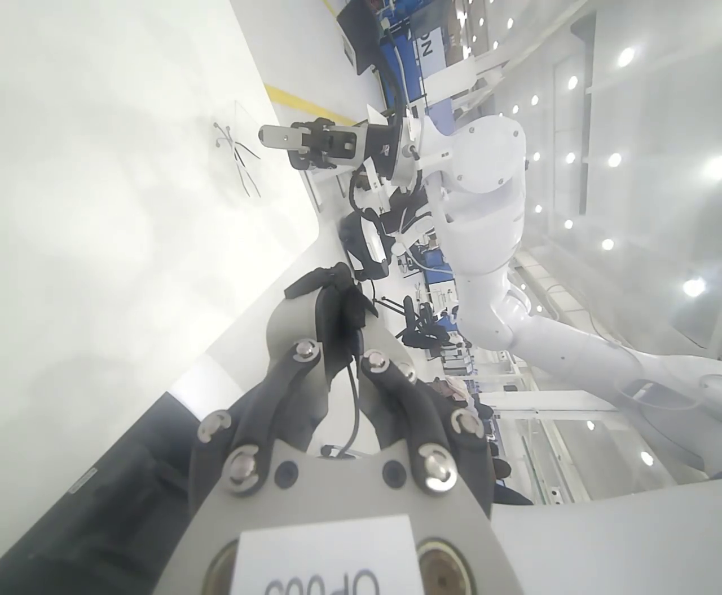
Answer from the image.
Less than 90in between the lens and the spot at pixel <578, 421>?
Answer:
nope
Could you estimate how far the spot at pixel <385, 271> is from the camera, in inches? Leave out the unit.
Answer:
97.2
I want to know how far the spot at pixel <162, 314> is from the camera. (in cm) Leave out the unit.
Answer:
23.8
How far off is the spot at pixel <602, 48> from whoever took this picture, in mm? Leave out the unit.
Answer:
3832
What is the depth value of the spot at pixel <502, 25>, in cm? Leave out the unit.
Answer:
475.8
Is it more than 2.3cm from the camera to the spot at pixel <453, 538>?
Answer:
yep
